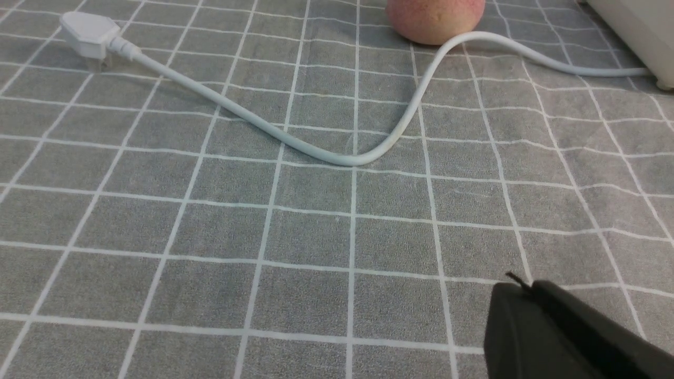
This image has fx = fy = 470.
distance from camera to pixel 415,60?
0.402 metres
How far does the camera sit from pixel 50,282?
0.229 metres
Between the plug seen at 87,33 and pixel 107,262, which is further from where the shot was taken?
the plug seen at 87,33
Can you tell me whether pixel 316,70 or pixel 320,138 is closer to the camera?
pixel 320,138
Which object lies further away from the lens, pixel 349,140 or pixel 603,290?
pixel 349,140
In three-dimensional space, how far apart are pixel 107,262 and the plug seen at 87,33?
0.172 metres
